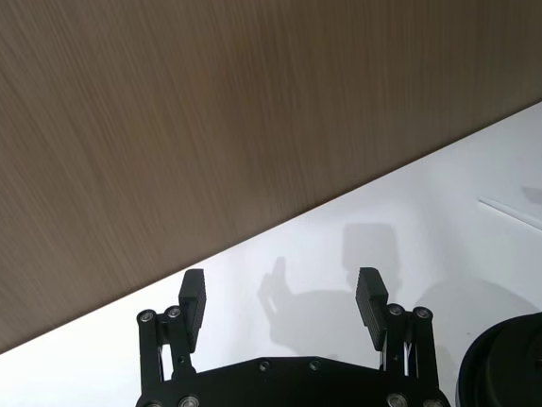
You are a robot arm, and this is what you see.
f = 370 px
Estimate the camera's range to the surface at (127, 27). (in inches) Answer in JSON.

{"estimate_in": 11.5}

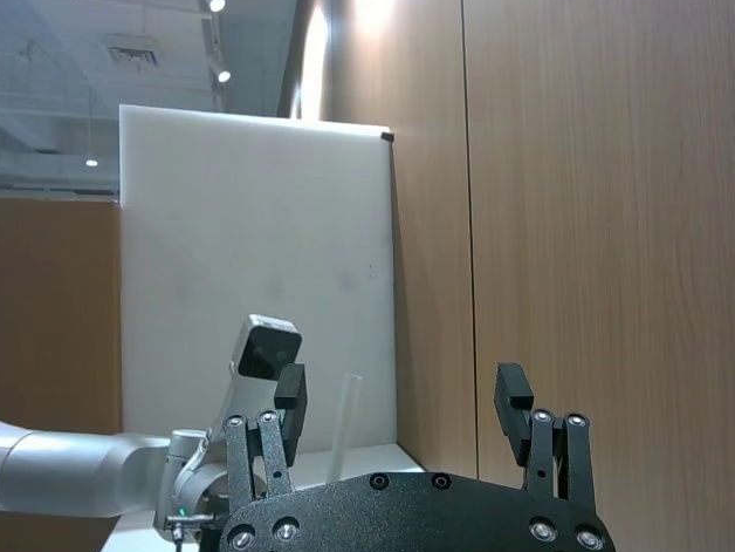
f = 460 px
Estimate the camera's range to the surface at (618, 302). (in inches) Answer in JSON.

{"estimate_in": 15.3}

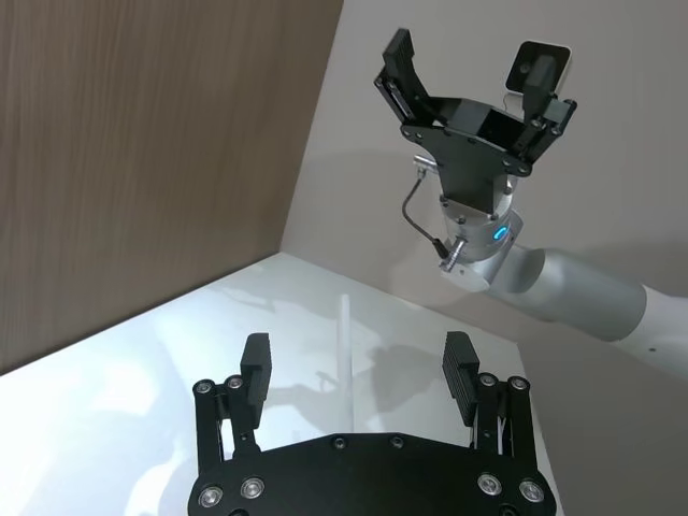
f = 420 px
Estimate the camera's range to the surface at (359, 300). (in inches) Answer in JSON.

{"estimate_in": 30.4}

